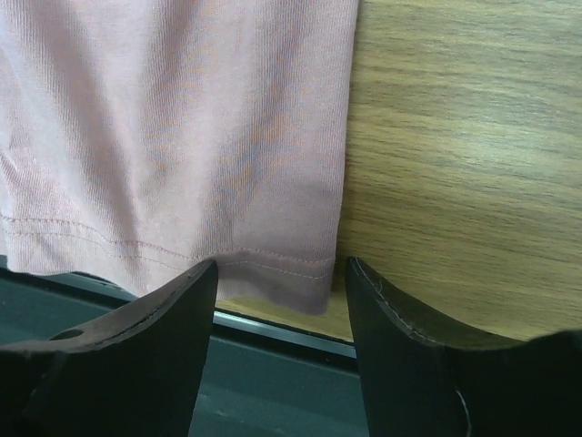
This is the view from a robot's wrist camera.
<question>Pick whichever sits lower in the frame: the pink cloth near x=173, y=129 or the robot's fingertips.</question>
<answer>In the frame, the robot's fingertips appear lower than the pink cloth near x=173, y=129.</answer>
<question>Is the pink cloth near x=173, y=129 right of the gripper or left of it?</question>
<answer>Should be left.</answer>
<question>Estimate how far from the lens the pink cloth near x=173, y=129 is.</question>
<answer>Looks like 6 in.</answer>
